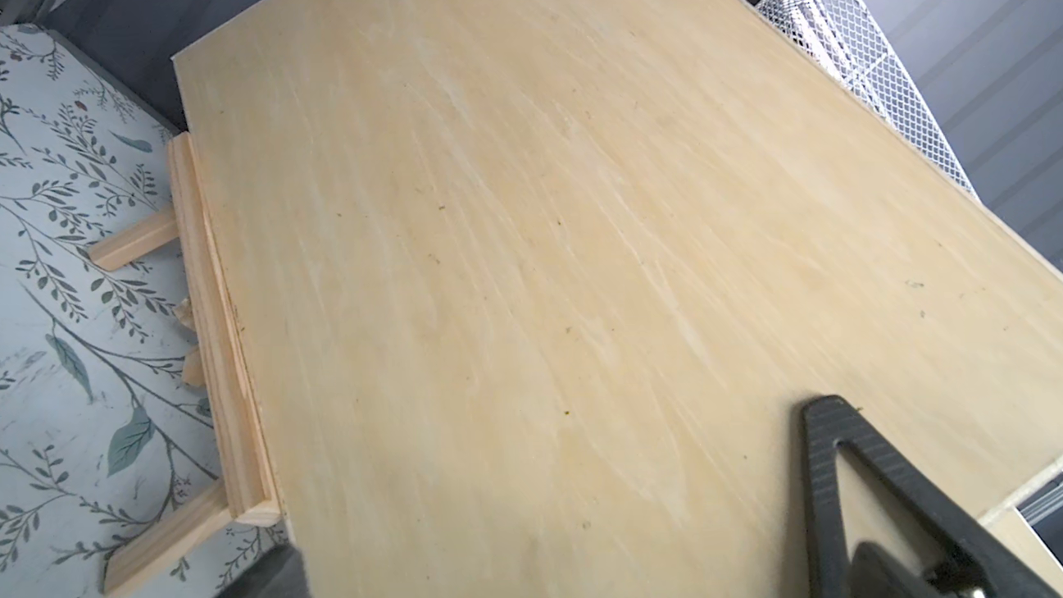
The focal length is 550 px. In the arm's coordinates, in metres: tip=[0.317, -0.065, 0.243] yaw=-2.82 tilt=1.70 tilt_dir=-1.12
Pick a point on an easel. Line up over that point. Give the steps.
Easel: pixel (226, 380)
Where the gripper would land: below the picture
Offset right in the picture ~ -0.079 m
Offset up in the picture ~ 0.140 m
Picture right, in the arm's axes = (cos(yaw), sin(yaw)) = (cos(-2.82), sin(-2.82)) = (-0.949, -0.316)
Picture up, in the arm's axes = (-sin(yaw), cos(yaw)) = (0.316, -0.949)
Move = offset right * picture right + offset up * picture up = -0.079 * (-0.949, -0.316) + 0.140 * (0.316, -0.949) = (0.119, -0.108) m
New position = tip + move = (0.317, -0.065) + (0.119, -0.108) = (0.436, -0.173) m
Length of the move = sqrt(0.119**2 + (-0.108)**2) = 0.161 m
Lined up before the move (within 0.02 m)? 0.161 >= 0.02, so no
